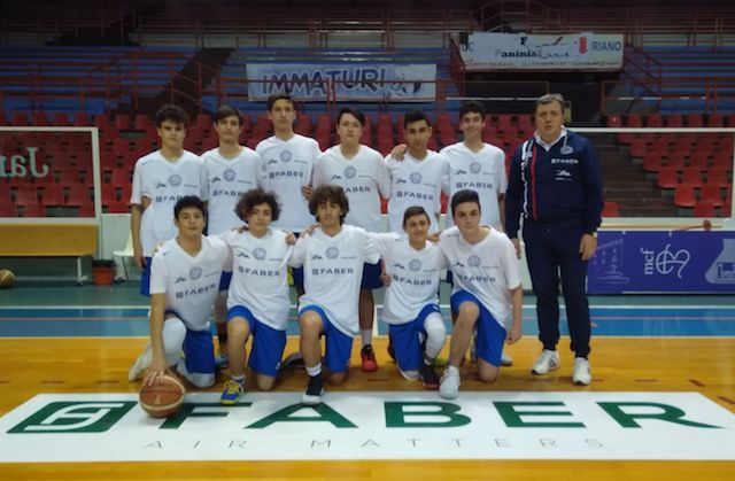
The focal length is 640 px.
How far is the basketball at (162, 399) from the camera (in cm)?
350.0
